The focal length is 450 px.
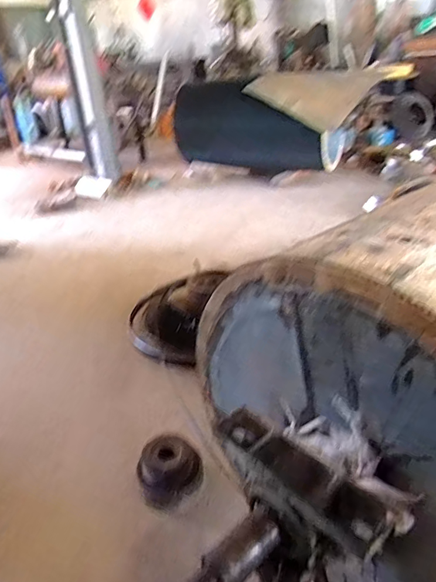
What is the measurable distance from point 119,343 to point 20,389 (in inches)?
13.22

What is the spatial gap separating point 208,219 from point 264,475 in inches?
91.28

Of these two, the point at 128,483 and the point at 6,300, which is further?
the point at 6,300

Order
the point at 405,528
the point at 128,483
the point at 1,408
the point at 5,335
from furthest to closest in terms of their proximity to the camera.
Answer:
the point at 5,335 → the point at 1,408 → the point at 128,483 → the point at 405,528

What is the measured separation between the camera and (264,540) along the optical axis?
20.36 inches

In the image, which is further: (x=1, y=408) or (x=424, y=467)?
(x=1, y=408)

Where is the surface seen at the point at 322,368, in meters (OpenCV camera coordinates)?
(0.133, 0.099, 0.570)

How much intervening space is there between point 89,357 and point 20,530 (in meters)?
0.537

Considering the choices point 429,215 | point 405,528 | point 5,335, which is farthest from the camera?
point 5,335

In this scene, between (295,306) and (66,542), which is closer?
(295,306)

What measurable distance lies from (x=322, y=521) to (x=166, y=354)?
1.041m

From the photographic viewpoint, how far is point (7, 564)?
982 millimetres

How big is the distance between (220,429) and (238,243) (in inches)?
83.24

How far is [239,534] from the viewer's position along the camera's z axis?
1.759ft

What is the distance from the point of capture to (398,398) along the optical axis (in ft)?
1.609

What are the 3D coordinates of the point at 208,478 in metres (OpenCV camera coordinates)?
(-0.021, 0.441, 1.051)

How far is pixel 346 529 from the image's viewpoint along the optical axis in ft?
1.569

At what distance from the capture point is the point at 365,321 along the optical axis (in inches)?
19.00

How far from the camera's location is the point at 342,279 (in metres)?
0.484

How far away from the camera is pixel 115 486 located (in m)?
1.126

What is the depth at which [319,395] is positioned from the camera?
1.942 ft

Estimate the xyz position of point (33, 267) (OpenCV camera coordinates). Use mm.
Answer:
(-867, -111, 2093)

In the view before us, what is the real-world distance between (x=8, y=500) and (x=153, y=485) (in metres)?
0.393
